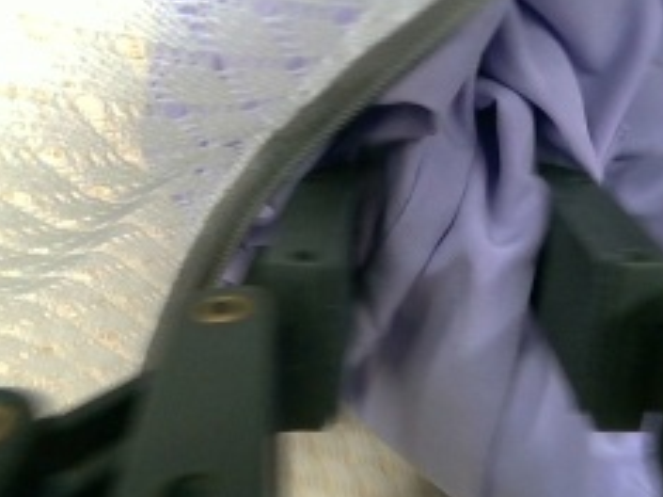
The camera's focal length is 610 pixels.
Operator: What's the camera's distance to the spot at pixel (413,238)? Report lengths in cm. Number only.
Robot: 9.3
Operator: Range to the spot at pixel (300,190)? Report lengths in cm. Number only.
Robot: 9.5
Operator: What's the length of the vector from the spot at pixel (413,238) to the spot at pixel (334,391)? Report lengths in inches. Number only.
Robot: 1.0
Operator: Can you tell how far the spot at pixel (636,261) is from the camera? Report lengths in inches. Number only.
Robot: 2.8
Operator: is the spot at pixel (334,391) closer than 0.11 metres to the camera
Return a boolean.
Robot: true
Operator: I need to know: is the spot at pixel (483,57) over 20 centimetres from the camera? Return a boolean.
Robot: false
